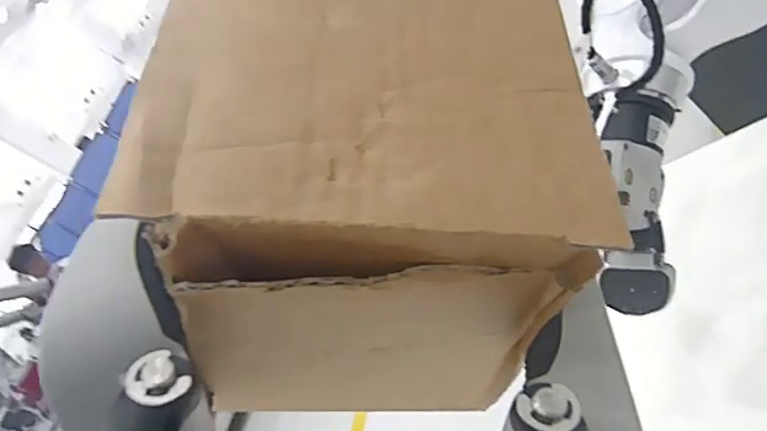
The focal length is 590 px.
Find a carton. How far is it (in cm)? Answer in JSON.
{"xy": [360, 157], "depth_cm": 9.9}
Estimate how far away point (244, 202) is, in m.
0.093
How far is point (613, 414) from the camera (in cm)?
9.6
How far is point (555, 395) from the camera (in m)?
0.090
